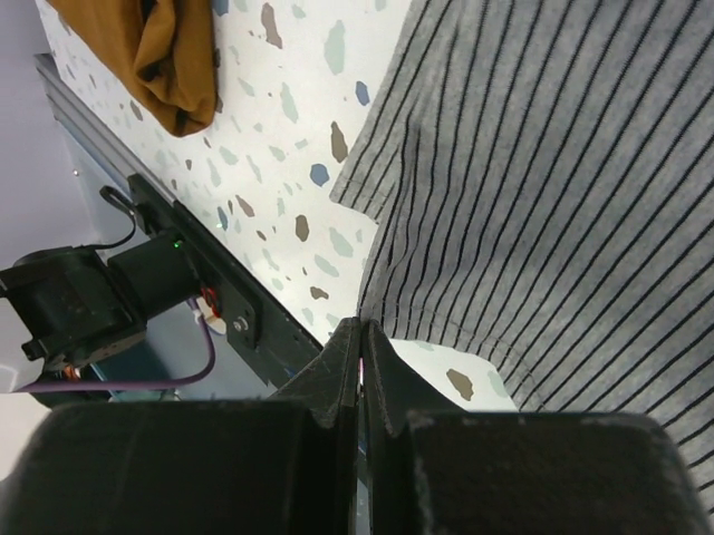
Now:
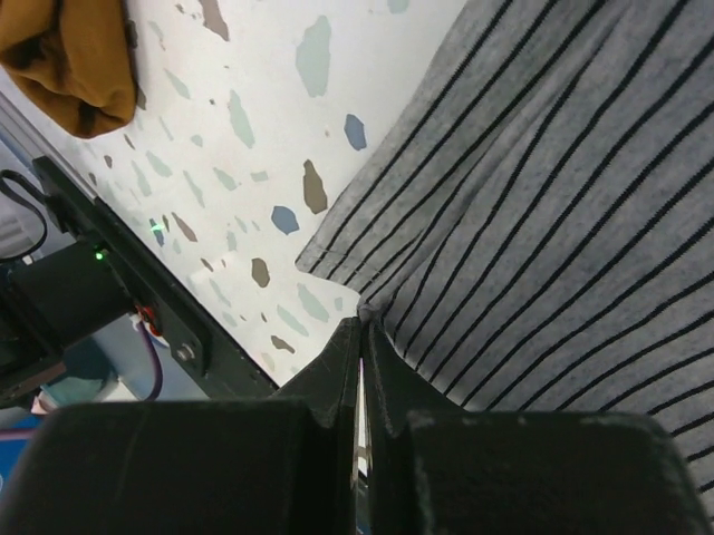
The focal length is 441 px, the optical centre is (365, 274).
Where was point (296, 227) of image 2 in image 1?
[327, 178]
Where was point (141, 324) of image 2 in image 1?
[201, 317]
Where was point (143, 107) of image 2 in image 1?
[220, 111]
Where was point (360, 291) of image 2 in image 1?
[375, 218]
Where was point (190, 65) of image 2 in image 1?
[255, 71]
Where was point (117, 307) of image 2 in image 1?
[188, 288]
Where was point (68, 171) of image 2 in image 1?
[154, 182]
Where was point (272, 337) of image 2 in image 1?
[311, 288]
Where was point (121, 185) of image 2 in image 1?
[196, 183]
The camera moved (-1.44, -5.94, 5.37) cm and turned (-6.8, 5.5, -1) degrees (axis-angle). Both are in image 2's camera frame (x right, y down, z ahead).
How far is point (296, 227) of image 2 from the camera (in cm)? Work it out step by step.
Match in image 1: (327, 178)
Lens distortion: small
With the camera's turn undone = (327, 178) rotated by (6.8, -5.5, 1) degrees = (284, 119)
Parallax in y = 119 − 227 = -108 px
Pixels from centre = 119 − 274 = -155 px
Depth = (focal length × move down − pixels from centre × move ahead) / parallax = (441 × (-5.94) − (-155) × 5.37) / (-108) = (-2619.54 − (-832.35)) / (-108) = -1787.19 / (-108) = 16.5 cm
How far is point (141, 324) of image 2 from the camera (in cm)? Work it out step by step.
Match in image 1: (201, 317)
Lens distortion: small
With the camera's turn undone = (201, 317) rotated by (6.8, -5.5, 1) degrees = (151, 262)
Parallax in y = 262 − 324 = -62 px
Pixels from centre = 262 − 274 = -12 px
Depth = (focal length × move down − pixels from centre × move ahead) / parallax = (441 × (-5.94) − (-12) × 5.37) / (-62) = (-2619.54 − (-64.44)) / (-62) = -2555.1 / (-62) = 41.2 cm
